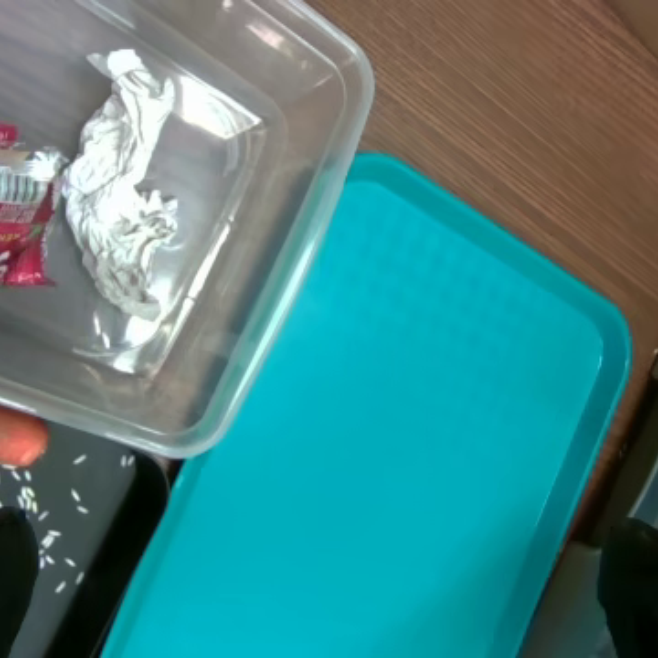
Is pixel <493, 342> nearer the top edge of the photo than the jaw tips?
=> Yes.
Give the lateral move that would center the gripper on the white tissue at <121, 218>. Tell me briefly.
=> 94 mm left or so.
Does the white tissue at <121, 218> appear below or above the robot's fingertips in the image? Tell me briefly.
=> The white tissue at <121, 218> appears above the robot's fingertips in the image.
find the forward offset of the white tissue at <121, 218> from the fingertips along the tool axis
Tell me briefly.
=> 207 mm ahead.
